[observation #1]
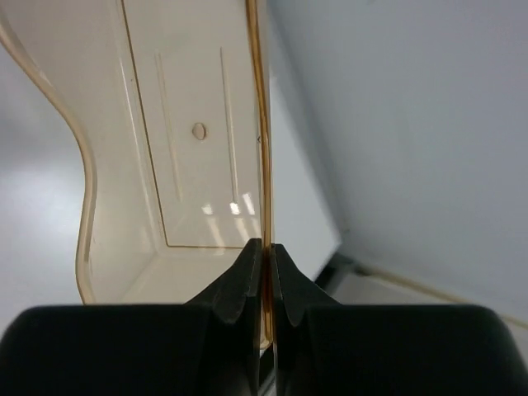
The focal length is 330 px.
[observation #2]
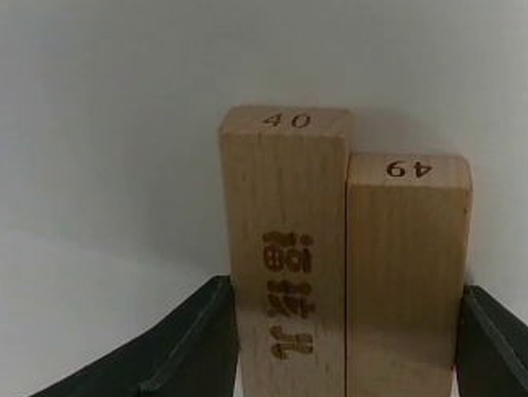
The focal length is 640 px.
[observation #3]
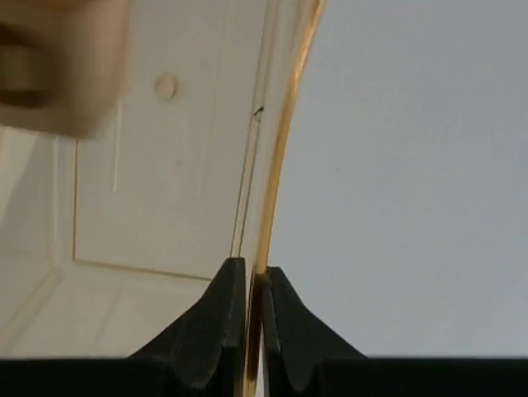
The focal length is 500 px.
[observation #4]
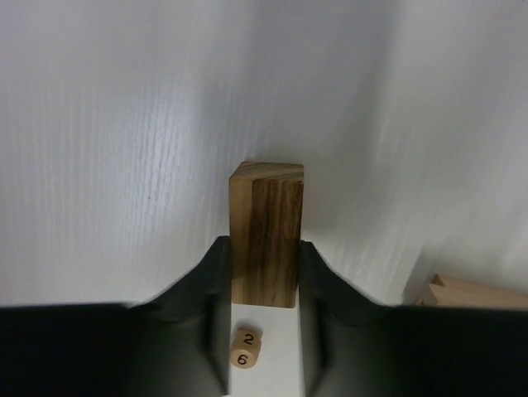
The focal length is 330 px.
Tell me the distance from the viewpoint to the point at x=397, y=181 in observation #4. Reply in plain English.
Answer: 14.8 cm or so.
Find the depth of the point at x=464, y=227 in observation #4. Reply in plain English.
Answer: Approximately 15.1 cm.
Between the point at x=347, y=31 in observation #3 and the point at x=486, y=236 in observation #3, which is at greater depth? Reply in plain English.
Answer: The more distant is the point at x=486, y=236 in observation #3.
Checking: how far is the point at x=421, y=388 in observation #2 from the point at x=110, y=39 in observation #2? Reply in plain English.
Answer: Best guess: 9.9 cm.
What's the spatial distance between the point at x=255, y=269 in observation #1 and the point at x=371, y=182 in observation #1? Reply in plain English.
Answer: Close to 56.7 cm.
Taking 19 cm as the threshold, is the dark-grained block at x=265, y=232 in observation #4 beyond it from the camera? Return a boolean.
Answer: False
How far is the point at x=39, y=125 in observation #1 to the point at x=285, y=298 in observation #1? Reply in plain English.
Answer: Roughly 32.1 cm.
